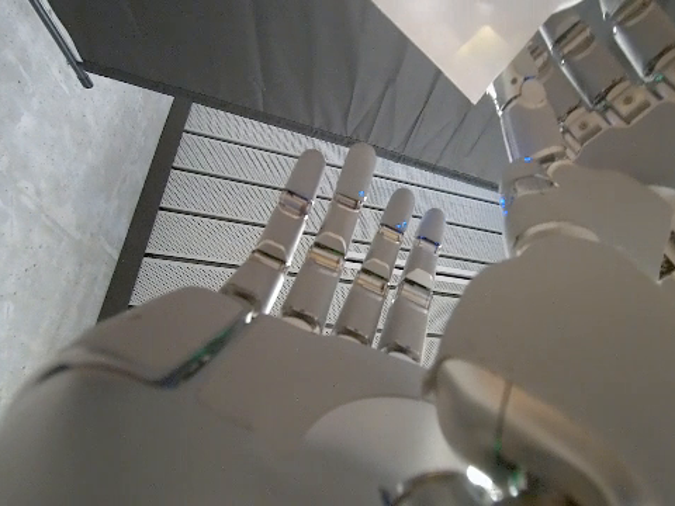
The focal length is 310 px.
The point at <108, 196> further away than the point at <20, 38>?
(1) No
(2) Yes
(2) Yes
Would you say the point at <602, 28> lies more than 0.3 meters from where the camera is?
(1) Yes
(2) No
(1) Yes
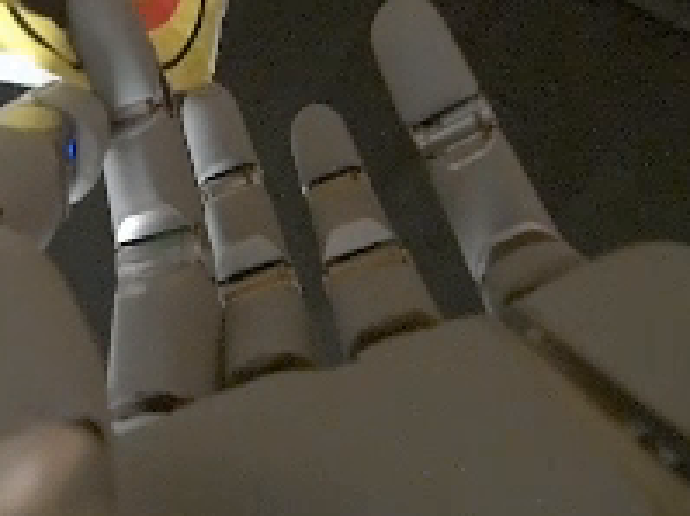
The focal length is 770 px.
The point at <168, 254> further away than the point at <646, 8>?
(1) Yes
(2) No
(2) No
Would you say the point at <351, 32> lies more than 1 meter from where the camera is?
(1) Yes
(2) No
(2) No
